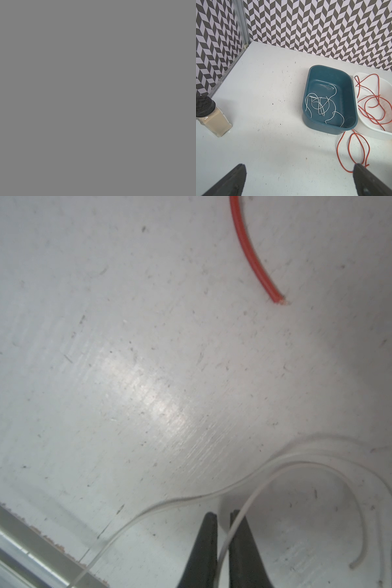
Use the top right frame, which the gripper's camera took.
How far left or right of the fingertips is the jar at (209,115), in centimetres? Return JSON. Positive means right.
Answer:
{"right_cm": -19.1}
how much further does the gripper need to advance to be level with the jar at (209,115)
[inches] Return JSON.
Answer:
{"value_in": 6.1}
